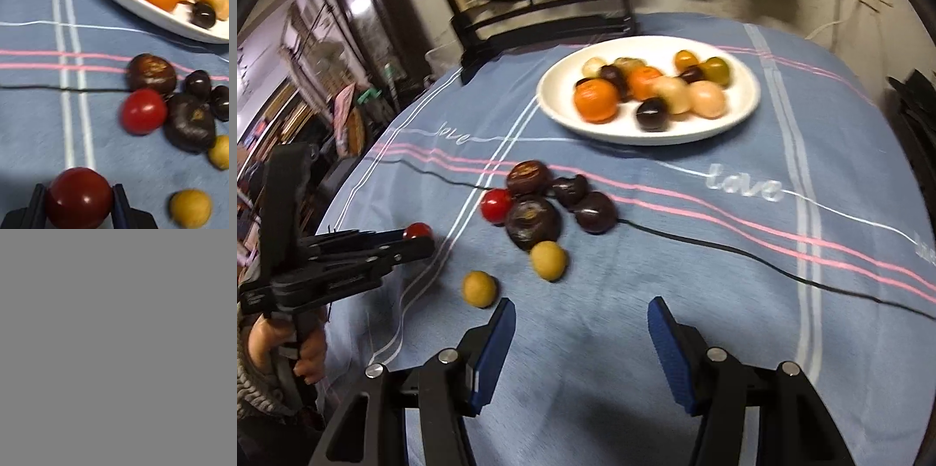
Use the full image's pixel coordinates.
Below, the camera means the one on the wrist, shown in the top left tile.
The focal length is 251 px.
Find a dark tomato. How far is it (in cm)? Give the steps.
Pixel: (79, 200)
Edge pixels: (57, 228), (98, 173)
Size in pixels = sqrt((98 - 57)^2 + (228 - 173)^2) = 69 px
True size: about 3.2 cm
Distance from the camera = focal length * true size / size in pixels = 251 * 3.2 / 69 = 11.6 cm
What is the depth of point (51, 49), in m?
0.199
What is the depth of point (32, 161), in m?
0.155
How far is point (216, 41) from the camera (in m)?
0.221
